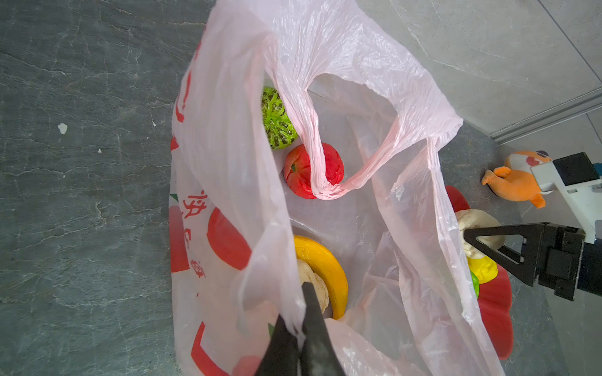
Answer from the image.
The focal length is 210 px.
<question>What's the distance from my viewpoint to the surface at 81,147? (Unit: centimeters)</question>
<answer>approx. 19.9cm</answer>
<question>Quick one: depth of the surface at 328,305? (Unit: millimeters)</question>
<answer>approx. 250mm</answer>
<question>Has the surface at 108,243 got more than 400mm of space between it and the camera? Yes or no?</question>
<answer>no</answer>
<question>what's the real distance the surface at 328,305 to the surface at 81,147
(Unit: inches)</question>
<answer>approx. 11.7in</answer>
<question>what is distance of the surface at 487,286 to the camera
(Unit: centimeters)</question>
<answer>approx. 37.1cm</answer>
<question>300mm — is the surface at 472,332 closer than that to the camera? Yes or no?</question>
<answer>yes</answer>
